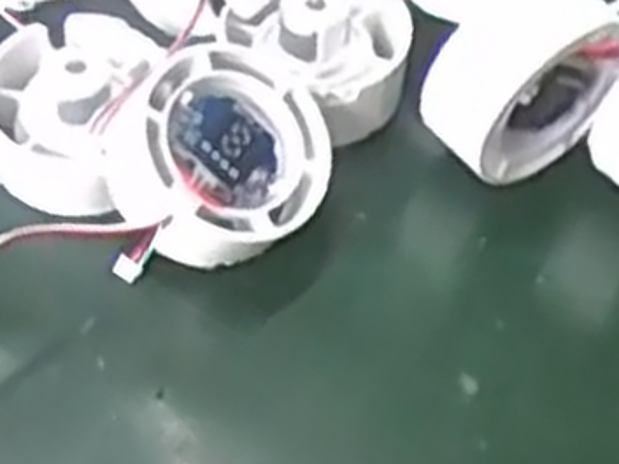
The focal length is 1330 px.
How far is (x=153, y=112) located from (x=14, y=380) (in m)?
0.077

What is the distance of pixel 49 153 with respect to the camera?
14.12 inches

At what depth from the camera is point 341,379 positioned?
0.343 metres

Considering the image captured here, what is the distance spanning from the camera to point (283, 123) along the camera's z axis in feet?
1.154

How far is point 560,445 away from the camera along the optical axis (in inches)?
12.93

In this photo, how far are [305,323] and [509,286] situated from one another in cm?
5.6

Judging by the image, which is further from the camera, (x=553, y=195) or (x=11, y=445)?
(x=553, y=195)

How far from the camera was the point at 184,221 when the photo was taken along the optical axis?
0.332 meters

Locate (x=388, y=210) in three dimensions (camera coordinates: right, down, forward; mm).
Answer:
(22, -6, 378)

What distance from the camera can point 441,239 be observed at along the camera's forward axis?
1.242ft

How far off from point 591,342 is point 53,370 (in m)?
0.138

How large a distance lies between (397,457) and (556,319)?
0.061 meters

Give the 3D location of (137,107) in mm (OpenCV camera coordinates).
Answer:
(-45, -32, 342)

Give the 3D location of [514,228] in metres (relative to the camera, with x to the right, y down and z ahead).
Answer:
(0.057, -0.001, 0.383)

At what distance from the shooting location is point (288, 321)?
35.5 cm

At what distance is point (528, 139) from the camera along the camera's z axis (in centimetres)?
37.4

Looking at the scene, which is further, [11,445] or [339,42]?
[339,42]

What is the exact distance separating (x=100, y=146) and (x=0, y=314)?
5.2 cm

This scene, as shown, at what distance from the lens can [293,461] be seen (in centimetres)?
32.5

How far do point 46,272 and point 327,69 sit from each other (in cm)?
10.0
